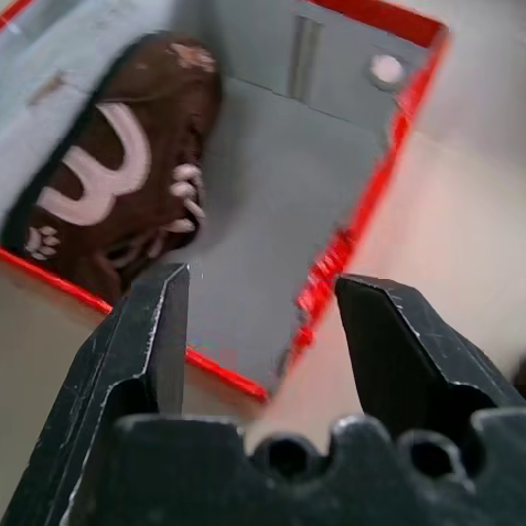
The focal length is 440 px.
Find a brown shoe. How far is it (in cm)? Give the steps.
Position in the image: (113, 201)
Edge pixels: (74, 125), (203, 217)
Apparent size = sqrt((203 - 74)**2 + (217 - 125)**2) = 158 px
Physical size ~ 8.0 cm
Distance from the camera = focal length * physical size / apparent size = 440 * 8.0 / 158 = 22.3 cm
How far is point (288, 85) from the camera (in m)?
0.27
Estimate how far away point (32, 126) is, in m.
0.21
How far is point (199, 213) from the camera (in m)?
0.23
